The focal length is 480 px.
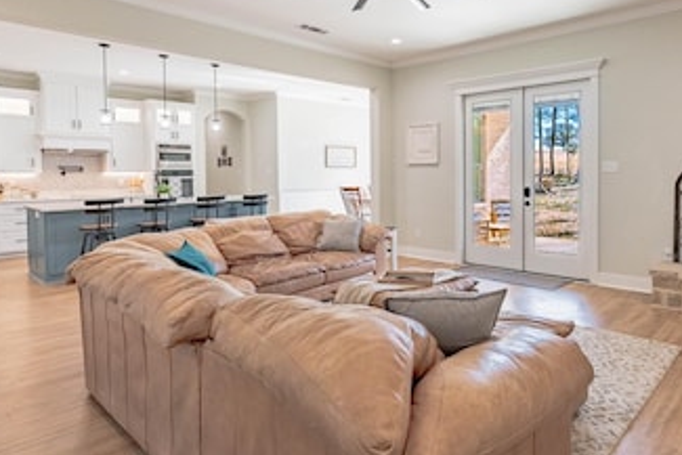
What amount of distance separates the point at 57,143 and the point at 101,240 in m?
2.73

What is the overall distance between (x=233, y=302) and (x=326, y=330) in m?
0.53

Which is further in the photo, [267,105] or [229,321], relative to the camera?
[267,105]

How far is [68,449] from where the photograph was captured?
262 centimetres

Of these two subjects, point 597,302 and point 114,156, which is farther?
point 114,156

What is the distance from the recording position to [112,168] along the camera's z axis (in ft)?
29.7

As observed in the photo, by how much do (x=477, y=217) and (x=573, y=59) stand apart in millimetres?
2296

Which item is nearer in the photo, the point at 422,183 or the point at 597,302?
the point at 597,302

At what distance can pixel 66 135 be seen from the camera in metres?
8.37

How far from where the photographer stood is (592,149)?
477 cm

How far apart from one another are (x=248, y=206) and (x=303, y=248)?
115 inches

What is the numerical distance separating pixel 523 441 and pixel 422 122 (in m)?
5.53

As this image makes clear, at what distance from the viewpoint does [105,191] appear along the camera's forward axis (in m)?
9.08

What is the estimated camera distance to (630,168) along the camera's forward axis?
178 inches

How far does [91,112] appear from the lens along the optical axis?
8.53 metres

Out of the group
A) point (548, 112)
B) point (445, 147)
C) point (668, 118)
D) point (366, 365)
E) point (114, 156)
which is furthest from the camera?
point (114, 156)

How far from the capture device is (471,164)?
20.0 ft

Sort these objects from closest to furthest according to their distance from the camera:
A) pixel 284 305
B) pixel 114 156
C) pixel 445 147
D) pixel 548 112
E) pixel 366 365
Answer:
pixel 366 365
pixel 284 305
pixel 548 112
pixel 445 147
pixel 114 156

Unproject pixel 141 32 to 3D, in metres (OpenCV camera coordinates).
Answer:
(-1.77, -1.85, 4.71)

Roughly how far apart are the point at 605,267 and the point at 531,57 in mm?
2558

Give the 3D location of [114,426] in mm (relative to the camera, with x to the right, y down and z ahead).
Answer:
(-1087, 981, 2808)

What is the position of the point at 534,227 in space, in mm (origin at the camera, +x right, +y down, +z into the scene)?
(2383, -17, 5498)

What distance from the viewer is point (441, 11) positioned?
4.49 metres
